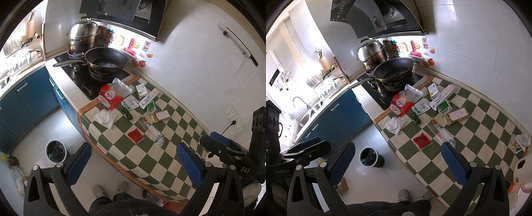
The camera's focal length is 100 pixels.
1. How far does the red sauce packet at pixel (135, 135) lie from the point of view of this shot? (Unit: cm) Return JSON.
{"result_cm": 51.1}
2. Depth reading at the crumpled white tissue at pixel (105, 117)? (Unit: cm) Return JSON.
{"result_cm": 50.0}
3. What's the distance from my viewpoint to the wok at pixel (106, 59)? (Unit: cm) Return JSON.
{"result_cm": 70.4}
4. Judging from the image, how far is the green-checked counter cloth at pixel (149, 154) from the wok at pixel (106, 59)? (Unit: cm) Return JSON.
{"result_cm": 73.6}
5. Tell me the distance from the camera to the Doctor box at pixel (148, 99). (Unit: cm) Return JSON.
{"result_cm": 64.4}
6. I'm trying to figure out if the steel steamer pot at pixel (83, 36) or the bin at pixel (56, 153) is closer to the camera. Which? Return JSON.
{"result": "steel steamer pot"}
